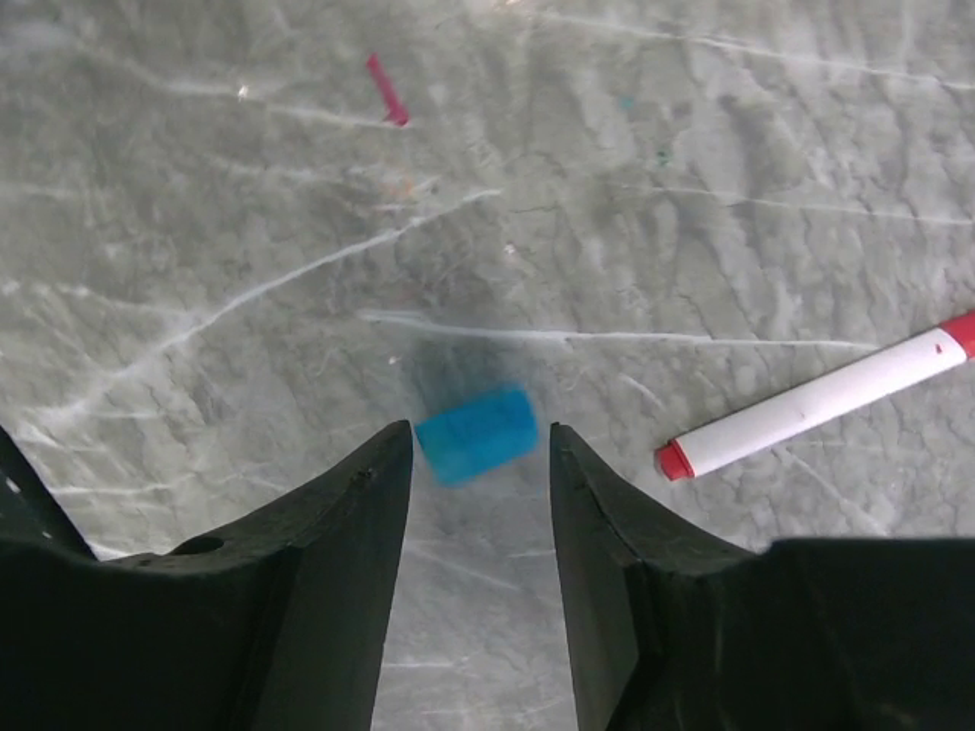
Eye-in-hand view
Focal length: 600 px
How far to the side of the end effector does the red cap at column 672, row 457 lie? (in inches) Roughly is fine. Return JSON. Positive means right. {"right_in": 2}
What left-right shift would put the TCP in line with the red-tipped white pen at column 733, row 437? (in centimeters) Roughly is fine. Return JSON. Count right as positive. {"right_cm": 8}
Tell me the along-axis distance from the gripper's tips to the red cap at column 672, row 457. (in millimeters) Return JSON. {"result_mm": 13}
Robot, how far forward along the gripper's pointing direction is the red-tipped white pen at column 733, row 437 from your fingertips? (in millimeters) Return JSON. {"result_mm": 17}
